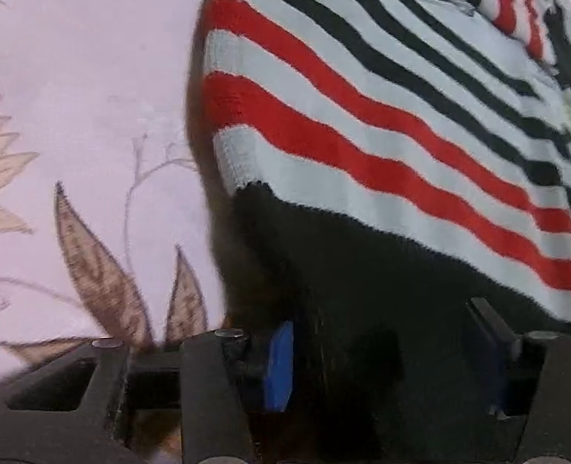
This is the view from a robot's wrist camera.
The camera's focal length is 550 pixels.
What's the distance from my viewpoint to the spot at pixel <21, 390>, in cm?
8.5 centimeters
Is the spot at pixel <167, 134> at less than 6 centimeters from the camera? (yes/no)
No
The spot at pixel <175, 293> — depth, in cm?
11.9 centimeters
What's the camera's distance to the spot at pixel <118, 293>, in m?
0.109 meters
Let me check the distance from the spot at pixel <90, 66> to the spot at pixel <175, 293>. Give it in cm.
5.6 centimeters
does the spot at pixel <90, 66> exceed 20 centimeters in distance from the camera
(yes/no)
No
